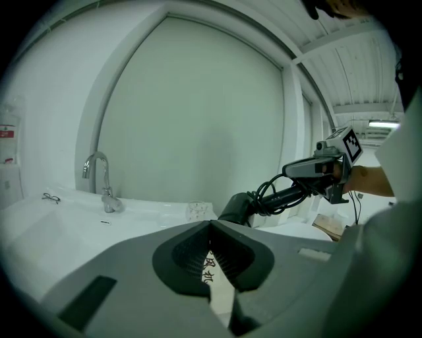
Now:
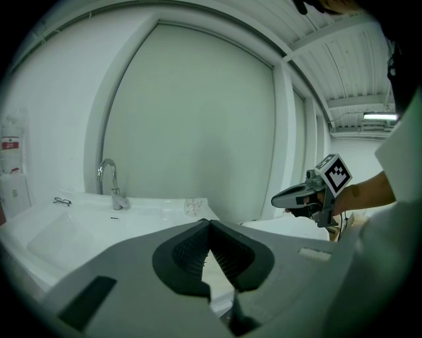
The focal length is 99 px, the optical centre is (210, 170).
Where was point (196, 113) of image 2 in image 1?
[204, 109]
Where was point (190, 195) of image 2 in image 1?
[192, 199]
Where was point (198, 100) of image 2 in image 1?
[207, 96]
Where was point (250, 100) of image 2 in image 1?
[259, 100]
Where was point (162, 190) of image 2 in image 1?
[161, 192]
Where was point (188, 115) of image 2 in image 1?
[195, 111]
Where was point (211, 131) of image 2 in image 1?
[219, 130]
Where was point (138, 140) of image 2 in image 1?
[137, 134]
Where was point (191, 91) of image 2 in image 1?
[199, 85]
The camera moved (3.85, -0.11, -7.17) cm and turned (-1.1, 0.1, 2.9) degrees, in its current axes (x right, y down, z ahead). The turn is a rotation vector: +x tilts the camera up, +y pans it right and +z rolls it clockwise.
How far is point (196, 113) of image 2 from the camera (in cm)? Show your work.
In image 1: (204, 109)
Lens distortion: too large to triangulate
Depth ≈ 69.0 cm
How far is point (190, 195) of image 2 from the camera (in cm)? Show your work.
In image 1: (192, 199)
Lens distortion: small
Without the rotation = (192, 199) rotated by (1.1, -0.1, -2.9) degrees = (193, 198)
Shift in x = 193 − 190 = 3 px, too small to triangulate
Depth ≈ 75.1 cm
